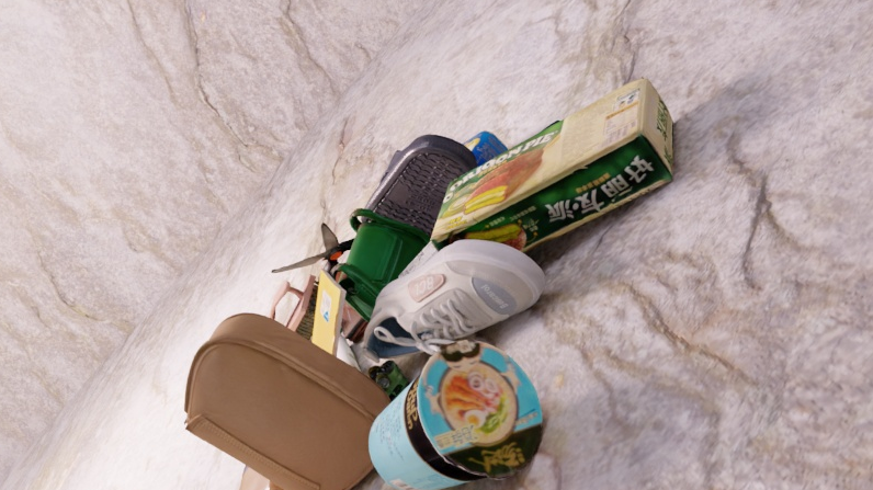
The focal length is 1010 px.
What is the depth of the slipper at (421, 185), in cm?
123.6
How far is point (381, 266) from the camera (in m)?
1.166
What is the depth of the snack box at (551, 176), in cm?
98.1
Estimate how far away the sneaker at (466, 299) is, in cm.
98.6
